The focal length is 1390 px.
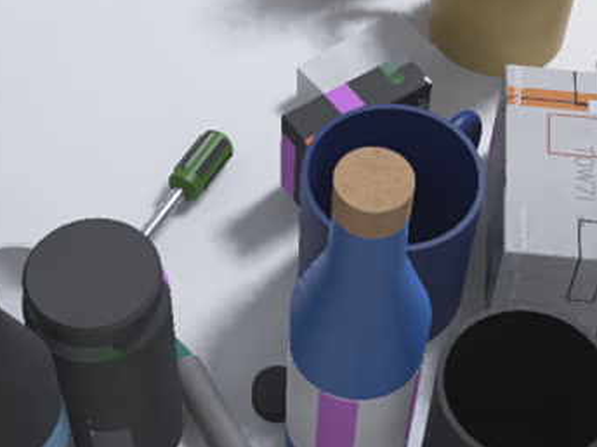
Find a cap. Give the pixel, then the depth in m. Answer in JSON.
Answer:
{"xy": [269, 394], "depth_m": 0.705}

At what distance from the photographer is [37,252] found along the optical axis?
23.23 inches

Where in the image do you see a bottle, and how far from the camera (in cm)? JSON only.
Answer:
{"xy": [356, 340], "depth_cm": 56.0}

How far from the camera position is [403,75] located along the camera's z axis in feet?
2.498

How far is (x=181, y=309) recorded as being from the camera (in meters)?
0.747

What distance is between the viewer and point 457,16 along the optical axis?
82.0 centimetres

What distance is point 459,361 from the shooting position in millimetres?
637

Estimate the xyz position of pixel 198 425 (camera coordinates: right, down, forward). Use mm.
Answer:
(-49, 100, 695)

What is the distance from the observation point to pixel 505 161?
71.1 cm

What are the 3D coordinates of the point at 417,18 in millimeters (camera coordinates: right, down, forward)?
(75, -130, 872)

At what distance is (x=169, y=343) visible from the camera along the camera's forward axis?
61.6cm

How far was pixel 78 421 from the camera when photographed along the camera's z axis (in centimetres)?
63.2
